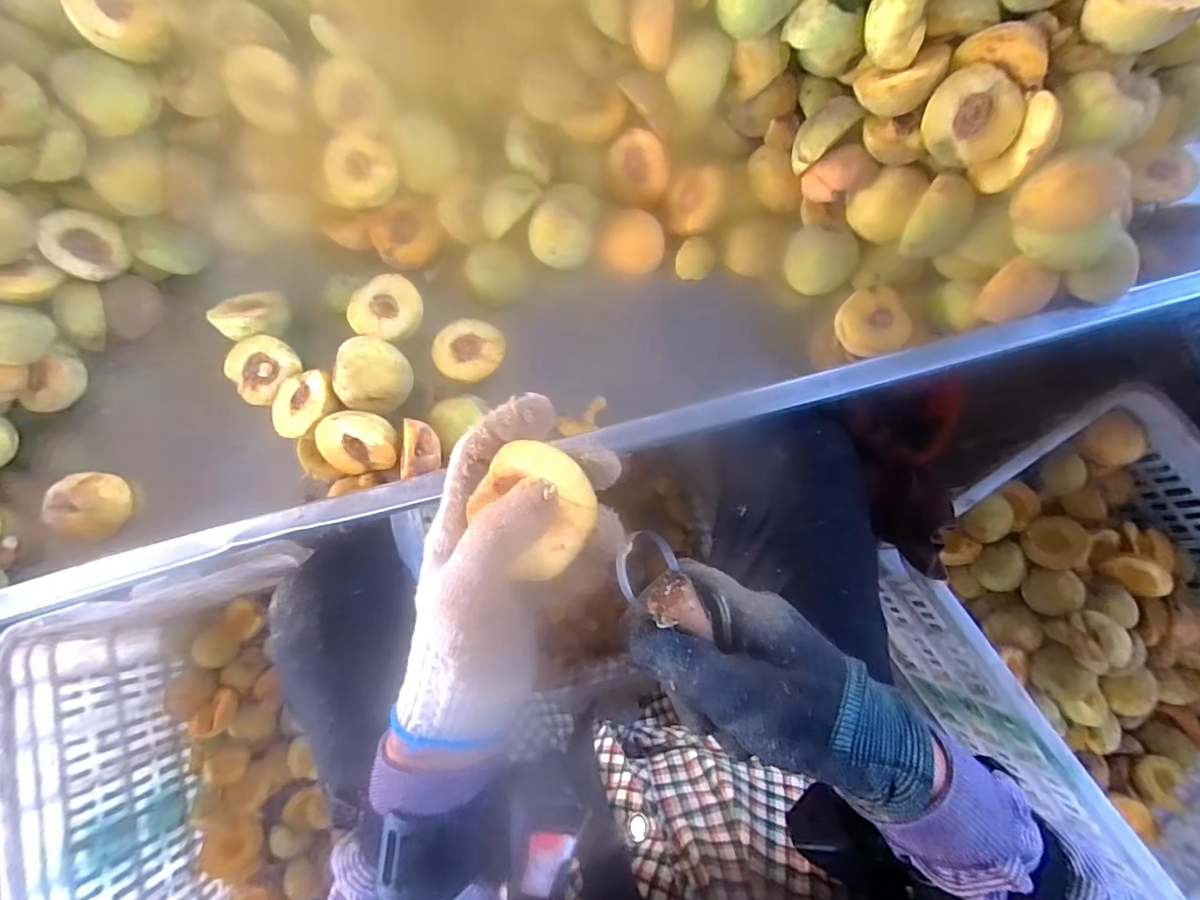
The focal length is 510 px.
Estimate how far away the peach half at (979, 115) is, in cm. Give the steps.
Endpoints: (921, 118), (1024, 118)
True size ≈ 7.5 cm
Size in pixels = 1024 - 921 = 103 px
Distance from the camera = focal length * true size / size in pixels = 510 * 7.5 / 103 = 37.1 cm
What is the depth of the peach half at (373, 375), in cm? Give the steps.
Endpoints: (331, 378), (414, 378)
True size ≈ 7.0 cm
Size in pixels = 414 - 331 = 83 px
Distance from the camera = focal length * true size / size in pixels = 510 * 7.0 / 83 = 43.0 cm
